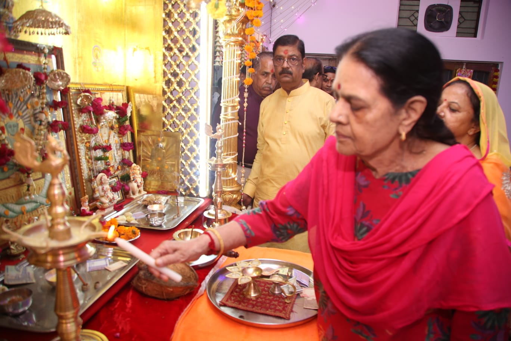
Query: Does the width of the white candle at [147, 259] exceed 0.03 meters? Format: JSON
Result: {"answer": false}
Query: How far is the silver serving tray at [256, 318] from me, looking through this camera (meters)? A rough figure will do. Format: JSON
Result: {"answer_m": 1.2}
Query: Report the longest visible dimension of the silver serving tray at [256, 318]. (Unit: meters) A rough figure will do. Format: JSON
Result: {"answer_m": 0.3}
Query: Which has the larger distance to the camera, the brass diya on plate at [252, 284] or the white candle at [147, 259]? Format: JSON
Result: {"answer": "brass diya on plate"}
